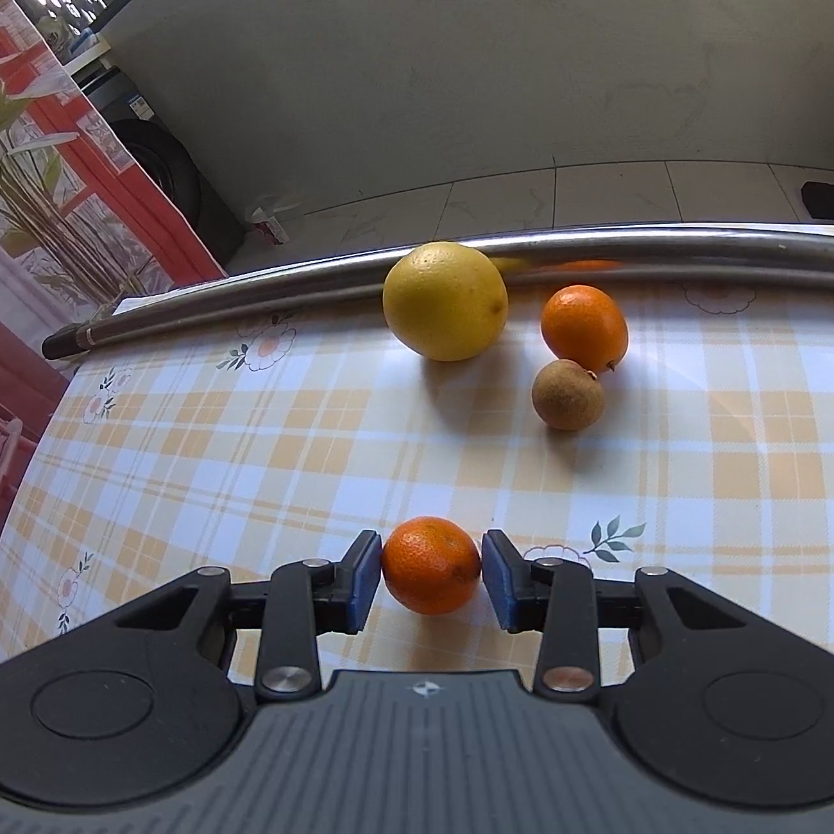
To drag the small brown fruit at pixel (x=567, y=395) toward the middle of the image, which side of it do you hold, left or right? Left
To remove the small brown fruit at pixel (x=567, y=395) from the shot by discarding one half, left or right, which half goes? Right
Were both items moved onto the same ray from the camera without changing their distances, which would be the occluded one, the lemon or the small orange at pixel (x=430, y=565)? The lemon
